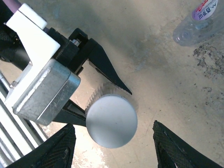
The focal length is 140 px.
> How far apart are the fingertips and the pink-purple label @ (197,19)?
22.1 centimetres.
